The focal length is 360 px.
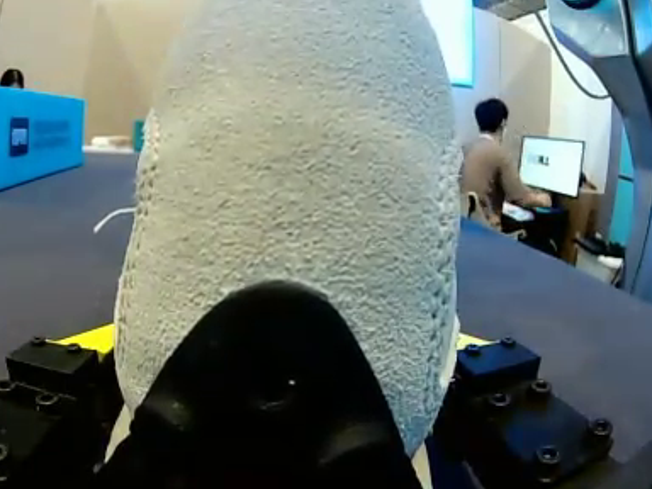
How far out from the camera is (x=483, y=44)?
6.636 feet

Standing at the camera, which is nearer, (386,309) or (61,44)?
(386,309)

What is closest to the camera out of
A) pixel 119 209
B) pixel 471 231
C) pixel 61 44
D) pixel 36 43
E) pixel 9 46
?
pixel 119 209

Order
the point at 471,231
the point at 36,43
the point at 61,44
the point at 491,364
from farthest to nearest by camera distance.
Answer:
the point at 61,44
the point at 36,43
the point at 471,231
the point at 491,364

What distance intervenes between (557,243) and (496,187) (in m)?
0.756

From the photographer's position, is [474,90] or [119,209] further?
[474,90]

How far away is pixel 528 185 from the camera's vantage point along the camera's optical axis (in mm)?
2334

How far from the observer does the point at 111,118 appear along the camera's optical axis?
83.53 inches

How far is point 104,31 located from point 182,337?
287.2 cm

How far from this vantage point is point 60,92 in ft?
6.185

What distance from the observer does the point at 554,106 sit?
2470 mm

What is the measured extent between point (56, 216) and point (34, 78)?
2449 millimetres

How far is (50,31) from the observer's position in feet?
5.301

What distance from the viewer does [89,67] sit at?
1.950 m

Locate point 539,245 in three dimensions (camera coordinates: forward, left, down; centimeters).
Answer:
(200.9, -136.3, 5.7)

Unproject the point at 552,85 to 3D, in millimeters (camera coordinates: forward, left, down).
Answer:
(2442, -2029, -1246)

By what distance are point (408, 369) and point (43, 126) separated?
24.12 inches

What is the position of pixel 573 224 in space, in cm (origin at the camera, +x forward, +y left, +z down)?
(206.4, -172.2, -5.6)

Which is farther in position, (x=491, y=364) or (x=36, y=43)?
(x=36, y=43)

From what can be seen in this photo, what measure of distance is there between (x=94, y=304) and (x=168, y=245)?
14.8cm

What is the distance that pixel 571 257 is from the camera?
2069 millimetres

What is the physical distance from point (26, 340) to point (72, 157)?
1.950 feet

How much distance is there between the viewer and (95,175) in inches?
20.08
